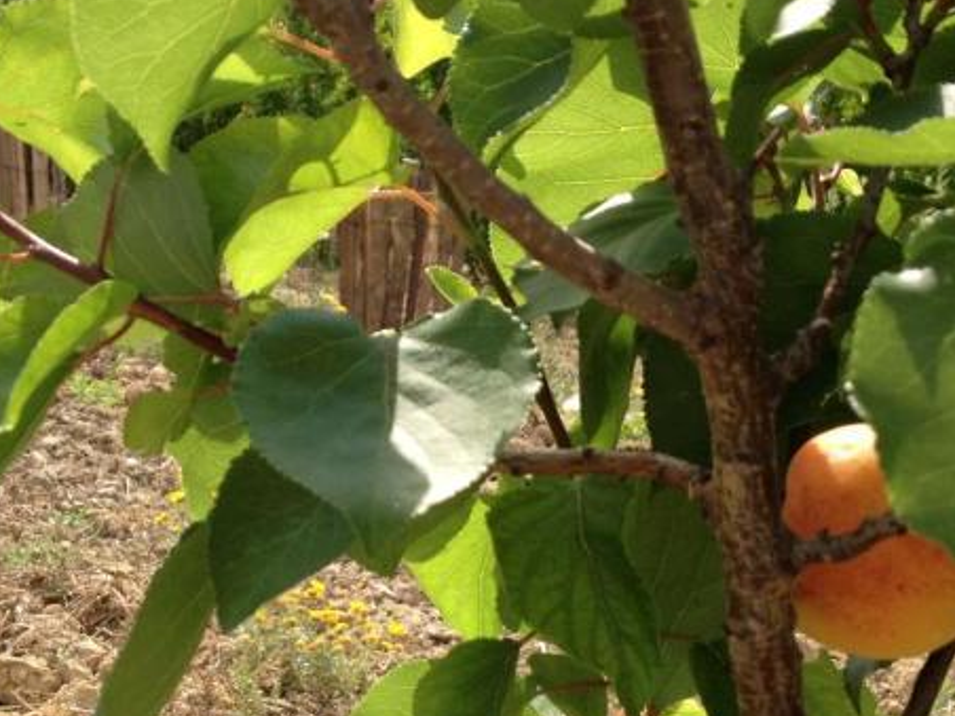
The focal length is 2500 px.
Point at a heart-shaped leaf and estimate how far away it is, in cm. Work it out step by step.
Pixel: (385, 408)
Endpoints: (244, 417), (533, 391)
Size in pixels = √((533 − 244)² + (417 − 391)²) = 290 px
True size ≈ 5.4 cm
Depth = focal length × true size ÷ size in pixels = 2500 × 5.4 ÷ 290 = 46.6 cm
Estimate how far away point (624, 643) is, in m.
0.56
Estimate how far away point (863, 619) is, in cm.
51.0
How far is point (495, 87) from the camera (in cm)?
54.6
